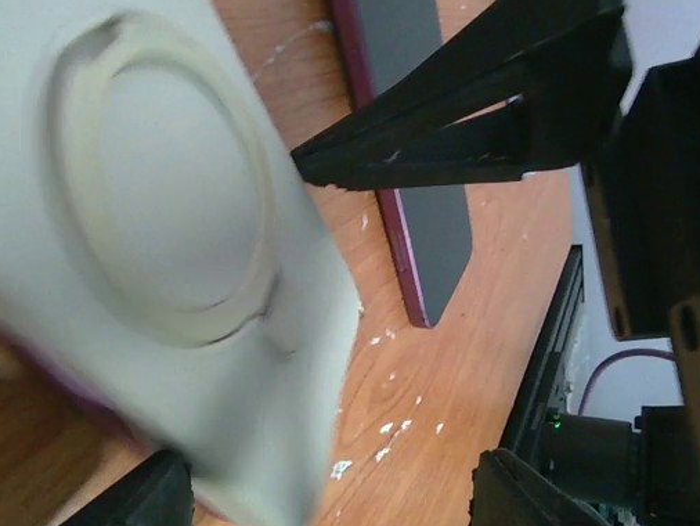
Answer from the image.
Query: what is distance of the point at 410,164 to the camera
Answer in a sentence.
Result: From the look of it, the point at 410,164 is 0.144 meters from the camera.
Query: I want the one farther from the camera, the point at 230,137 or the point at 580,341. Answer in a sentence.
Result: For the point at 230,137 versus the point at 580,341, the deeper object is the point at 580,341.
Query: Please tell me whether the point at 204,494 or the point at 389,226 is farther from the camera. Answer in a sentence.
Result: Of the two, the point at 204,494 and the point at 389,226, the farther is the point at 389,226.
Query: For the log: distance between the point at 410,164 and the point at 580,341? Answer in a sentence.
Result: The segment joining the point at 410,164 and the point at 580,341 has a length of 0.571 meters.
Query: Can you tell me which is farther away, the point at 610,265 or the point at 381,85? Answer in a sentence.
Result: For the point at 610,265 versus the point at 381,85, the deeper object is the point at 381,85.
